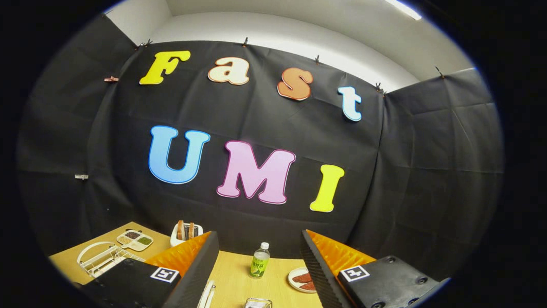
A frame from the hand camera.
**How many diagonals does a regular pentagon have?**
A regular pentagon has five diagonals.

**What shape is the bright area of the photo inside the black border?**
Roughly round, cut off at the bottom

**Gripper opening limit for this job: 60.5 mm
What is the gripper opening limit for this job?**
60.5 mm

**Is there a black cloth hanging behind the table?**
Yes, a black cloth hangs behind the table.

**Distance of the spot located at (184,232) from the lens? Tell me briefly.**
Around 20.5in.

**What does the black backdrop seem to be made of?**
Fabric

